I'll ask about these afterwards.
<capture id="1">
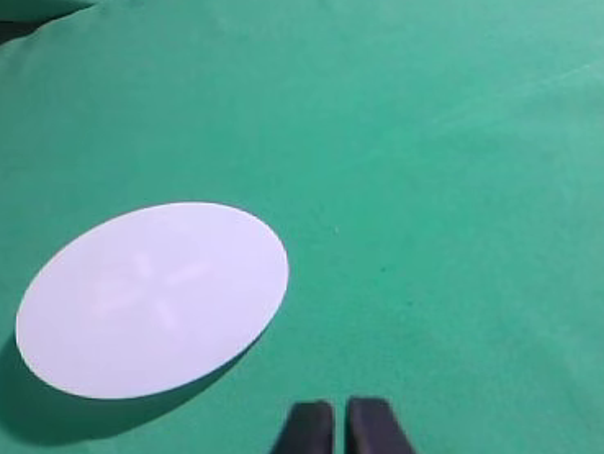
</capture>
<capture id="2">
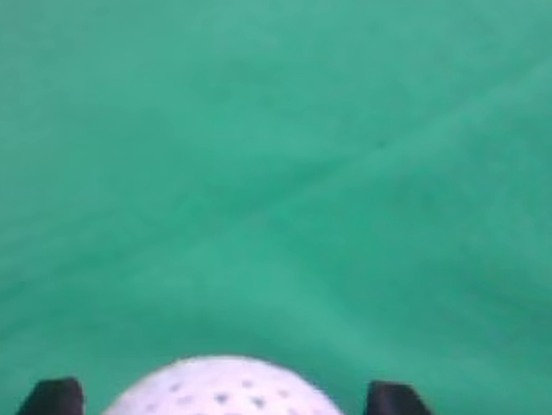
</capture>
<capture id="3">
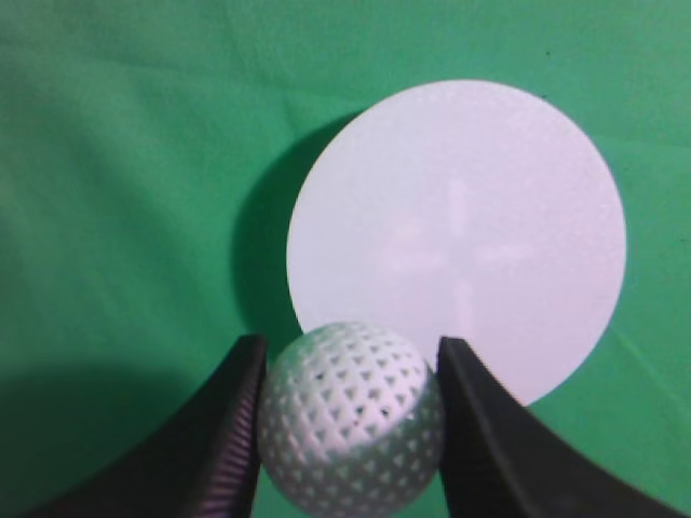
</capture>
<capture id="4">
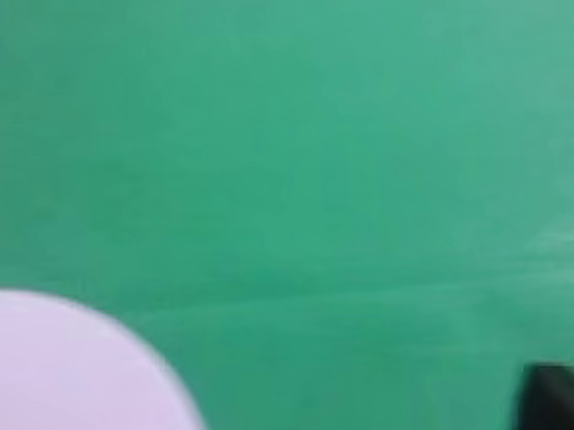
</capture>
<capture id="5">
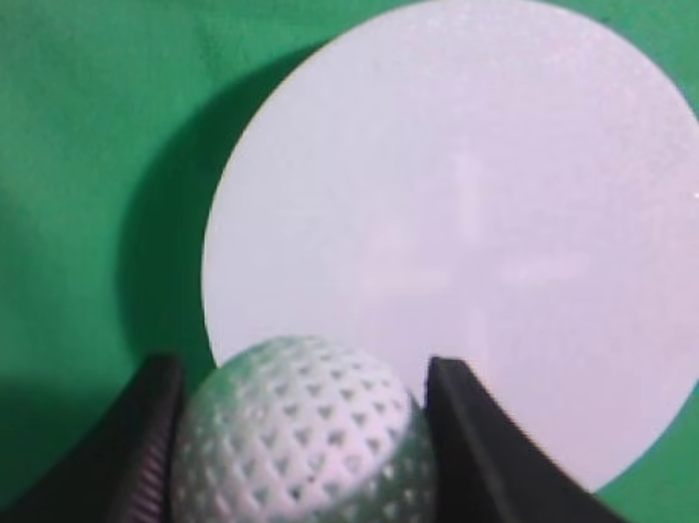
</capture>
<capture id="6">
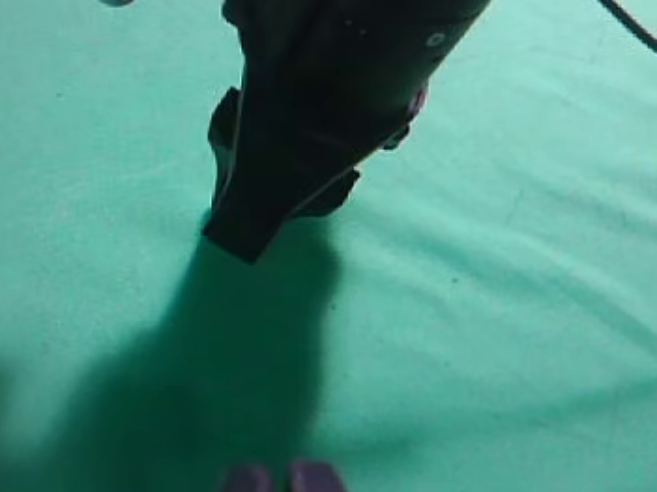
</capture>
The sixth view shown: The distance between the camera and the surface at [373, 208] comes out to 0.398 meters.
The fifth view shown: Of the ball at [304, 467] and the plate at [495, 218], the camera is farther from the plate.
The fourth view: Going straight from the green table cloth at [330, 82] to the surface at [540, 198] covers 0.062 meters.
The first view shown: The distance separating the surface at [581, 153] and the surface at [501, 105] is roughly 0.057 meters.
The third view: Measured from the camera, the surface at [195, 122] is 0.195 meters away.
